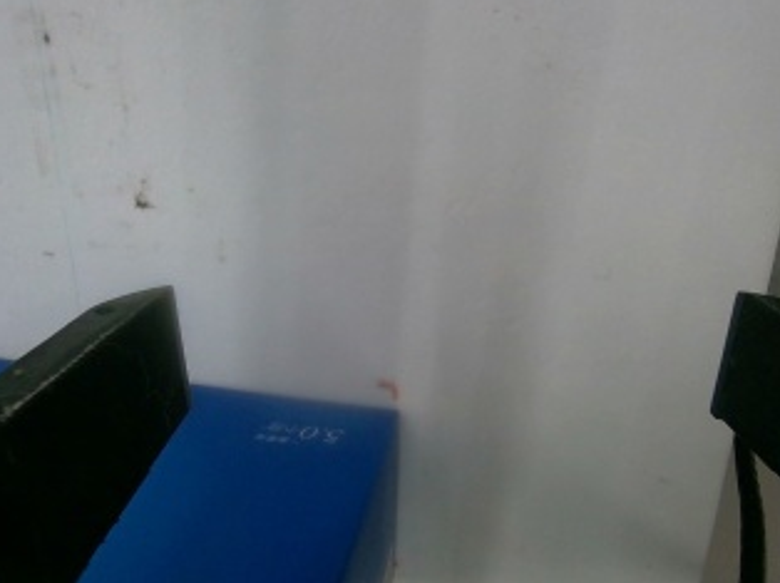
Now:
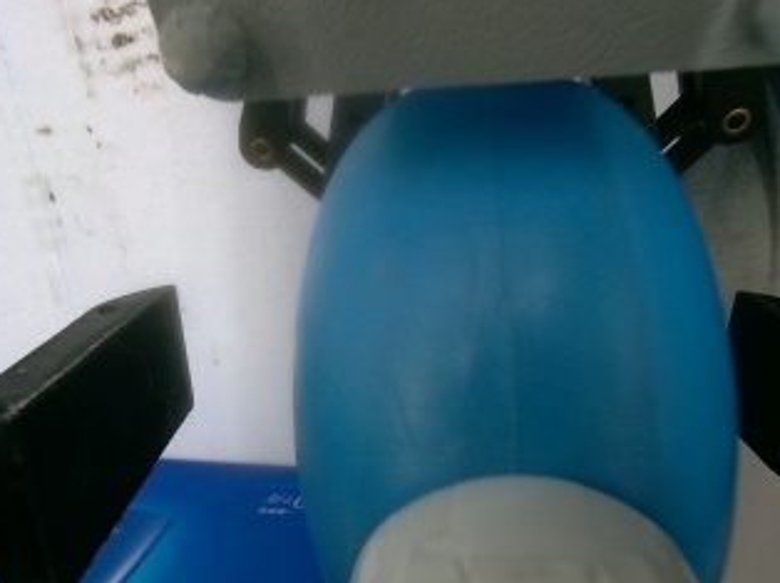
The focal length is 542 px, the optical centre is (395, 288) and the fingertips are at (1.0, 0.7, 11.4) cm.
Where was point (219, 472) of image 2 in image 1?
[215, 398]
